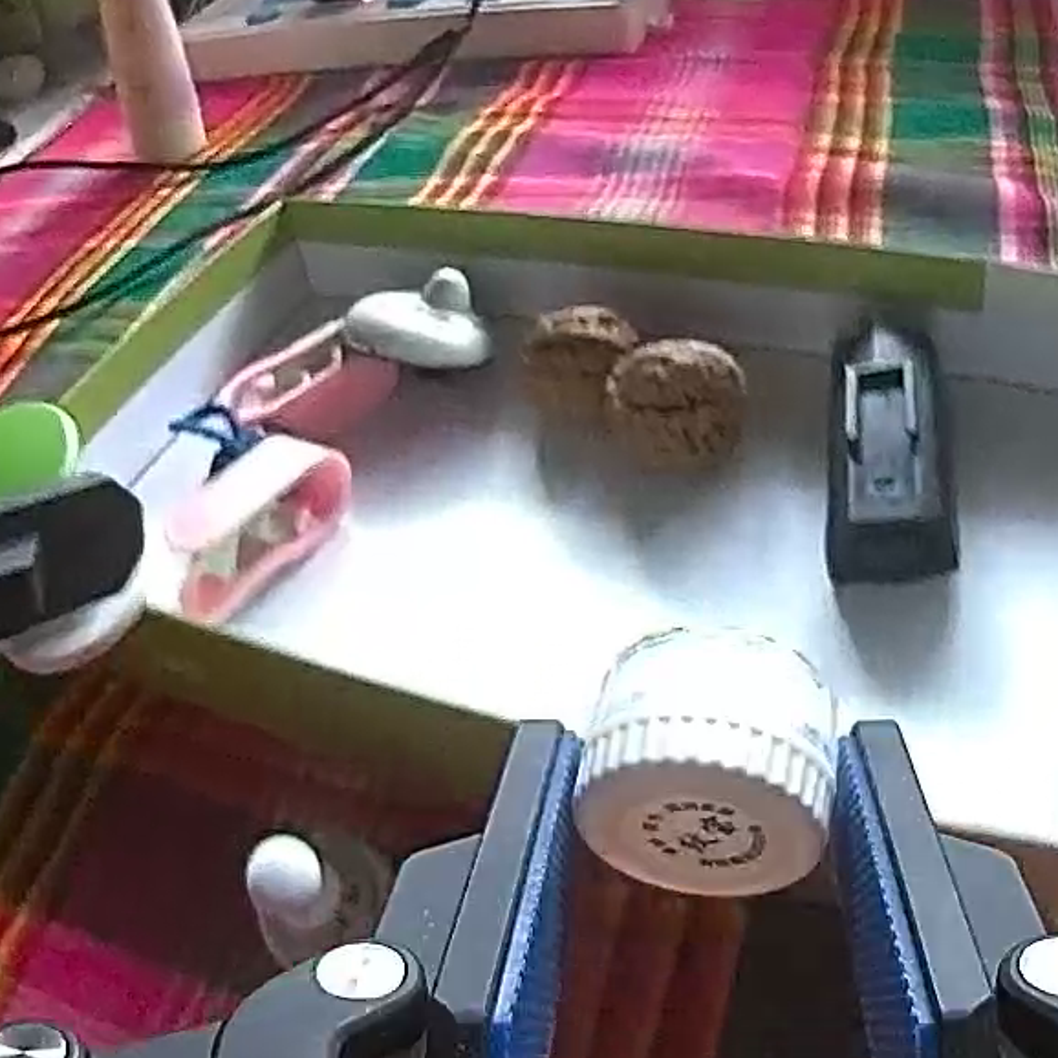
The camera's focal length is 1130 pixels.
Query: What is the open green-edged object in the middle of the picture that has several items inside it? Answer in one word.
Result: Box
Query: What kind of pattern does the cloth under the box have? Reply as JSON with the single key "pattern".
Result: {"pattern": "stripes"}
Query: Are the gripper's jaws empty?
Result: No, they aren't.
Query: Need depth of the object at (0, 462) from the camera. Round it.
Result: Its depth is about 0.15 m.
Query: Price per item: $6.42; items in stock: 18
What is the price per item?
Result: The price per item is $6.42.
